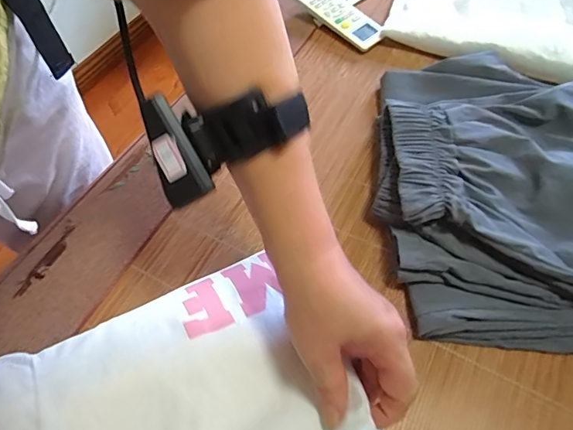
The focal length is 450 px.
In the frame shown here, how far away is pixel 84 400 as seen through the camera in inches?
10.76

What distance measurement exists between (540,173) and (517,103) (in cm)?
10.0

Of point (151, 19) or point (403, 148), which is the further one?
point (403, 148)

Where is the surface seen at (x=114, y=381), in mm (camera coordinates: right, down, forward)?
(-109, 105, 284)

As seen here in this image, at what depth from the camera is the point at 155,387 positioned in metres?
0.29

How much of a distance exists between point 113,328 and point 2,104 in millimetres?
192

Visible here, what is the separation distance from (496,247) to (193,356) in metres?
0.25

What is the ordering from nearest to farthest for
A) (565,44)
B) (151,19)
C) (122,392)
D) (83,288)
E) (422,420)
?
(151,19), (122,392), (422,420), (83,288), (565,44)

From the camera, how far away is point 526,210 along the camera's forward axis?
40.4 centimetres

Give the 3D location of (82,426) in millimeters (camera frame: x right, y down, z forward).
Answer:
(-122, 126, 267)

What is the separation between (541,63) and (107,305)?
51.2 cm

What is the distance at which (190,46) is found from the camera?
0.820 feet

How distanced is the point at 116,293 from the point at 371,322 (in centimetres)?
23.5

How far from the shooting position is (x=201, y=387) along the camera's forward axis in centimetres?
29.4

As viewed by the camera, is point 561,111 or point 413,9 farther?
point 413,9

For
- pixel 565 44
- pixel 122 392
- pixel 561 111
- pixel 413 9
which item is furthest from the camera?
pixel 413 9

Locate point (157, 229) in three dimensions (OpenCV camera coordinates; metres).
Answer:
(-0.123, 0.013, 0.423)

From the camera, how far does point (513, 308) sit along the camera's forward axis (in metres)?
0.36

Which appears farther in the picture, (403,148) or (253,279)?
(403,148)

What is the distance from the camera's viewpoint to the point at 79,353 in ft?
0.99

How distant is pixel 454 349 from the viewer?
36.1cm

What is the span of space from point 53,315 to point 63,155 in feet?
0.58

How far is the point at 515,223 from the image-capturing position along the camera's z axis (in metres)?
0.39
